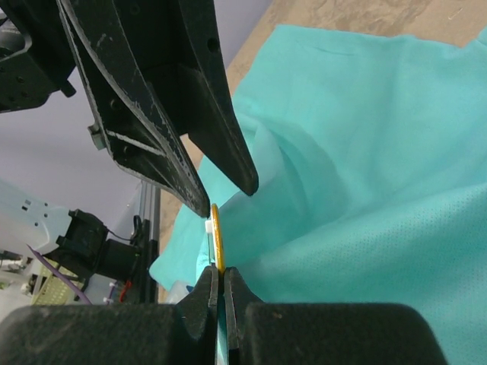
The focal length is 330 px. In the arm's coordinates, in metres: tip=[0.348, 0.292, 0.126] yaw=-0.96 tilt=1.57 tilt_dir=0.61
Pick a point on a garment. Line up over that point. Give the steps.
Garment: pixel (393, 123)
Going straight down, the gripper lands at: (370, 331)
Offset right in the image ≈ 0.075 m
Offset up in the image ≈ 0.125 m
Image right, in the arm's axes = (cos(yaw), sin(yaw)) = (cos(-0.96), sin(-0.96)) = (0.574, -0.819)
Image up, in the arm's axes = (-sin(yaw), cos(yaw)) = (0.819, 0.574)
Move = offset right · image right + offset up · image up = 0.075 · (0.574, -0.819) + 0.125 · (0.819, 0.574) = (0.145, 0.010) m
Goal = tip + move = (0.348, 0.292) + (0.145, 0.010) = (0.493, 0.302) m
Distance to move = √(0.145² + 0.010²) = 0.145 m
Lined up already (within 0.02 m)? 0.145 ≥ 0.02, so no
